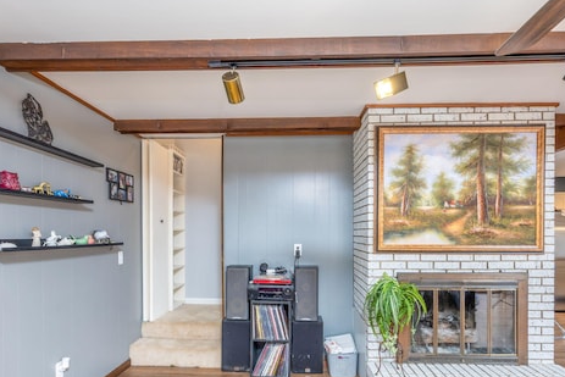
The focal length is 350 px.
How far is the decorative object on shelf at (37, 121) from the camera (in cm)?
225.4
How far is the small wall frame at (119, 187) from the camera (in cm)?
328.0
